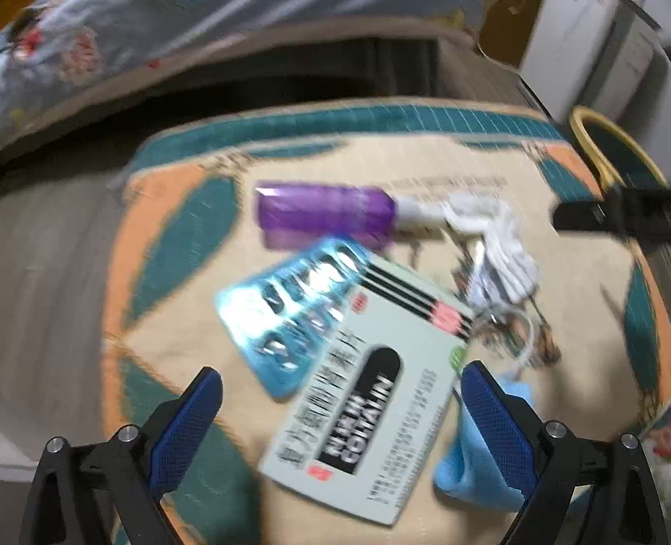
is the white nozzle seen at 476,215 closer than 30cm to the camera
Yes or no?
yes
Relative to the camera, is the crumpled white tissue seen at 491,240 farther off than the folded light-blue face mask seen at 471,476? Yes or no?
yes
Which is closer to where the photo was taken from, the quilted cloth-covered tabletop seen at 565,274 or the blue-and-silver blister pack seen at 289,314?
blue-and-silver blister pack
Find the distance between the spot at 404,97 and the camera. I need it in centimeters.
50.0
